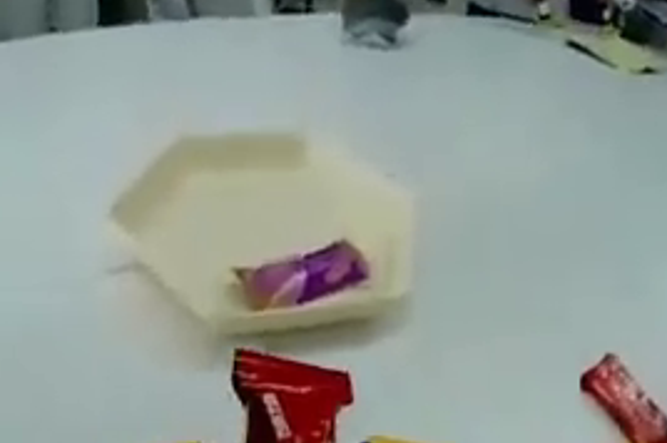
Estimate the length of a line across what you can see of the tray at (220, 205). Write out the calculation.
Actual size: about 19.0 cm
Edge pixels: (128, 238), (412, 227)
Size in pixels = sqrt((412 - 128)^2 + (238 - 227)^2) = 284 px
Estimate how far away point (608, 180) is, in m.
0.52
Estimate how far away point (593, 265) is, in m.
0.38
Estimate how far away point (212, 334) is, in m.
0.30
